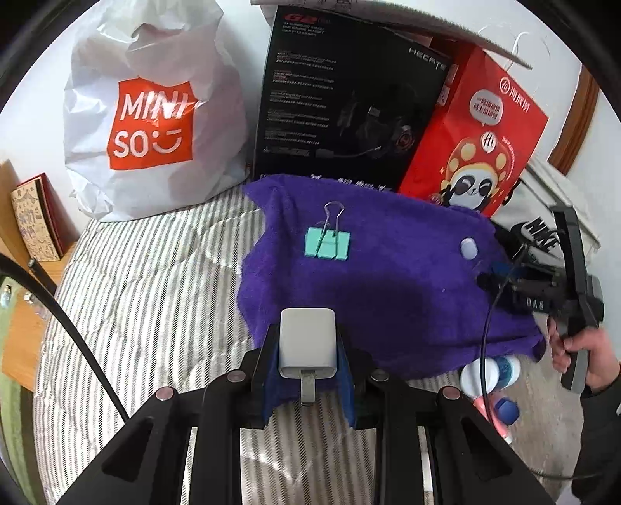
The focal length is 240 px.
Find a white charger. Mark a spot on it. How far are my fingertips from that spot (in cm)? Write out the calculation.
Where the fingertips would meet: pixel (306, 332), depth ≈ 13.1 cm
White charger: pixel (307, 342), depth ≈ 10.0 cm
Forward = object depth − fingertip depth = 10.0 − 13.1 = -3.1 cm
Right of the fingertips ≈ 0.1 cm
Down from the fingertips ≈ -0.4 cm
Distance = √(forward² + right² + down²) = √((-3.1)² + 0.1² + (-0.4)²) = 3.1 cm
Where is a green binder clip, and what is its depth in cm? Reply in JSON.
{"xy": [328, 242], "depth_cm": 22.8}
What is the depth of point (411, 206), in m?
0.282
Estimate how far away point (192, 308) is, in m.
0.182
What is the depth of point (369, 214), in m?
0.278
